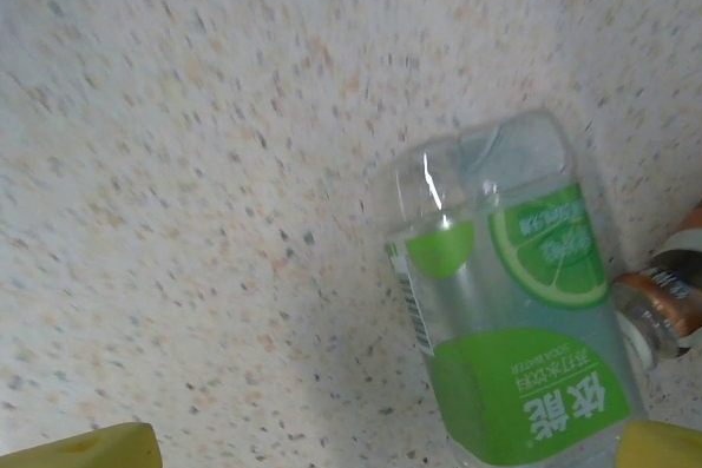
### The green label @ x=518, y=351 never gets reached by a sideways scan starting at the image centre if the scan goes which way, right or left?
Left.

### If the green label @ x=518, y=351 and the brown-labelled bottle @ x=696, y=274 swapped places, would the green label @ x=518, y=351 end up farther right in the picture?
Yes.

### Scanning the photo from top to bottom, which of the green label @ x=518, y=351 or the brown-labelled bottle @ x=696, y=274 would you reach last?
The green label.

